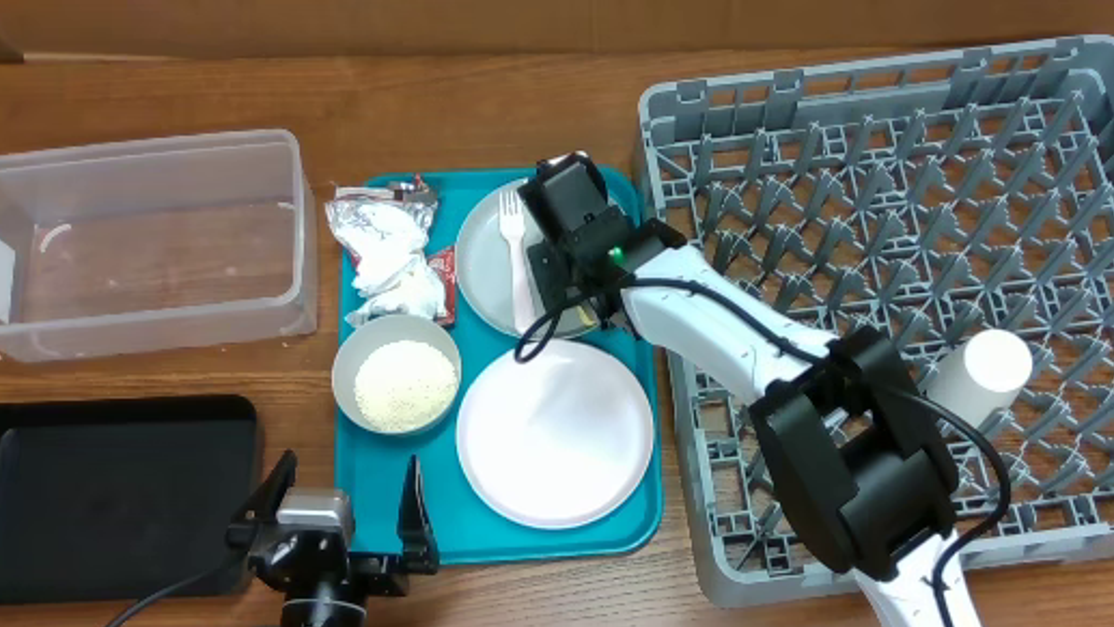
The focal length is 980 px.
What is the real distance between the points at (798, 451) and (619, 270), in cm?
21.9
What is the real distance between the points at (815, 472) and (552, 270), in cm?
40.5
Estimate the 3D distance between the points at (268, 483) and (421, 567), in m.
0.129
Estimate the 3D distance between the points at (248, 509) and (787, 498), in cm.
38.6
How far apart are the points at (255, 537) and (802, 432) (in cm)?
39.5
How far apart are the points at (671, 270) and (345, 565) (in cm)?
30.7
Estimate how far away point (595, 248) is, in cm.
77.1
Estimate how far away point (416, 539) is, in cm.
69.9
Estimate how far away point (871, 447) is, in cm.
59.4
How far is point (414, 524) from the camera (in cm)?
70.0
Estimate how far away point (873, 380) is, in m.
0.564
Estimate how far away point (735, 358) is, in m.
0.611
